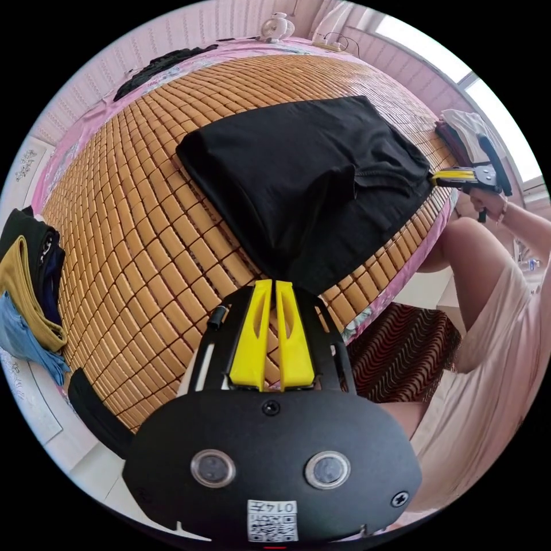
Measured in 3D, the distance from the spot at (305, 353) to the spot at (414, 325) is 18.1 inches.
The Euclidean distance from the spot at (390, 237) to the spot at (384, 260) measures 1.7 inches.
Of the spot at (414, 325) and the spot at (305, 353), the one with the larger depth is the spot at (414, 325).
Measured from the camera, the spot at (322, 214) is 8.6 inches away.
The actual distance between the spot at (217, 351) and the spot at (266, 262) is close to 5.9 inches.
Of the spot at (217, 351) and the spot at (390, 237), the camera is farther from the spot at (390, 237).
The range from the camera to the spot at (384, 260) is 9.1 inches.
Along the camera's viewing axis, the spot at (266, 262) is 8.1 inches out.
